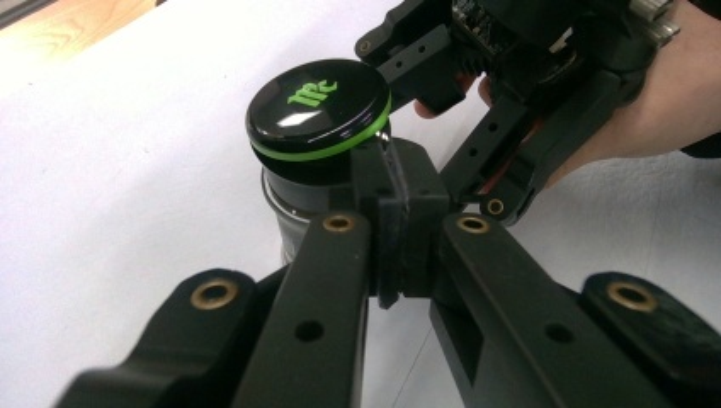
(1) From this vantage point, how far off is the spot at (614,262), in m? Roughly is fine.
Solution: 0.21 meters
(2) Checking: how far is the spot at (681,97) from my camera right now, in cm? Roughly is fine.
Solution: 13 centimeters
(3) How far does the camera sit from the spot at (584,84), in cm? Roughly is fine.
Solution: 11 centimeters
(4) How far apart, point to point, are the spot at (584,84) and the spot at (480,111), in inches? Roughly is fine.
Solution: 6 inches
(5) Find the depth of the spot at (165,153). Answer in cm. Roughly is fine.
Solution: 22 centimeters
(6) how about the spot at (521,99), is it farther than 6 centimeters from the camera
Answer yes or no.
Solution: Yes
